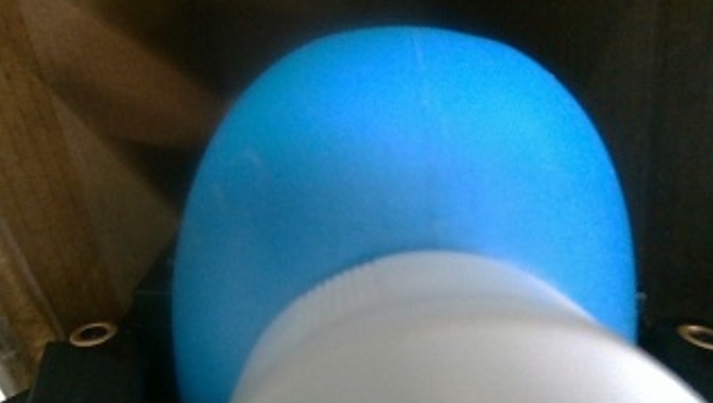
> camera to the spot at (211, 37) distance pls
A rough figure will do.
Approx. 20 centimeters
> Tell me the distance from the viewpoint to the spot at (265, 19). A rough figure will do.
Approx. 20 centimeters
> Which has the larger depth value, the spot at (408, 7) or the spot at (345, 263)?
The spot at (408, 7)
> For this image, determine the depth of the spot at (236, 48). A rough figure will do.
Approx. 20 centimeters
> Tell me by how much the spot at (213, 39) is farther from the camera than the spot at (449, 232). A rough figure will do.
Approx. 12 centimeters
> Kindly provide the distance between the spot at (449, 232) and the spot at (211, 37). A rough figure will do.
Approx. 16 centimeters
